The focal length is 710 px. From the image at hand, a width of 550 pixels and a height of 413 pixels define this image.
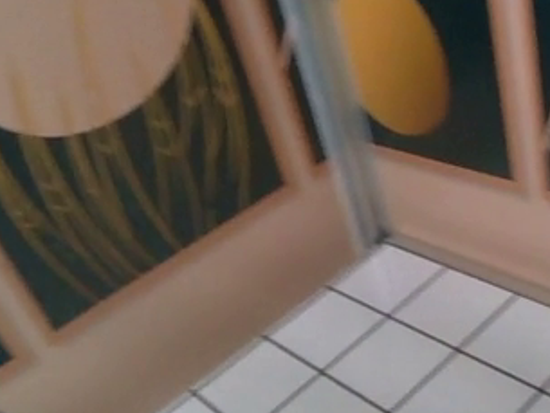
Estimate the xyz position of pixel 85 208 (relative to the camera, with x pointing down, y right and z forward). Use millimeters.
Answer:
(3, -183, 728)

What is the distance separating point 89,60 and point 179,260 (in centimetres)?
23.0

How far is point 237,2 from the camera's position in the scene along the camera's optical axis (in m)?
0.769

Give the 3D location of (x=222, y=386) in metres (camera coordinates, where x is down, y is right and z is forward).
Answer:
(0.191, -0.054, 0.753)

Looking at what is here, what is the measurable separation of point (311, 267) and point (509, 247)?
0.262 m

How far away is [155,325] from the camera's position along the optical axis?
0.802 m

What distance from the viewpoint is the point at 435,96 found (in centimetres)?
73.8

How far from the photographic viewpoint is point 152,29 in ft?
2.381

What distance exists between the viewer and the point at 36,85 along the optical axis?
26.66 inches

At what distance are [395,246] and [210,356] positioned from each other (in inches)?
10.45

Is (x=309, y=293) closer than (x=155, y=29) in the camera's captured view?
No

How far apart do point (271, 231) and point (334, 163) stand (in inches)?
4.61

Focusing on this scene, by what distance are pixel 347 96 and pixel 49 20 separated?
1.098 ft

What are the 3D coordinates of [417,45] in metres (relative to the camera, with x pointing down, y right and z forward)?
(-0.161, 0.145, 0.723)

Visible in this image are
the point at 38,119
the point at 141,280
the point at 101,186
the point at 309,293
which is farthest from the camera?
the point at 309,293

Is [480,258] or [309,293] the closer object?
[480,258]

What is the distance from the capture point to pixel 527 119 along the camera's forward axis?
651mm

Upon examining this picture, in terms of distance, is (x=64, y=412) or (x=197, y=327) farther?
(x=197, y=327)

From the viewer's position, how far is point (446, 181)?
0.794m

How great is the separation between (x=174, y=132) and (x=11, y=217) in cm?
17.9

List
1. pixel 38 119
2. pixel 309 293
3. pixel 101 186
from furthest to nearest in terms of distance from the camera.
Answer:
pixel 309 293 > pixel 101 186 > pixel 38 119

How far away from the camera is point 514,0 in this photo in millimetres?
598

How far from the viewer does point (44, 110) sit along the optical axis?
0.686m
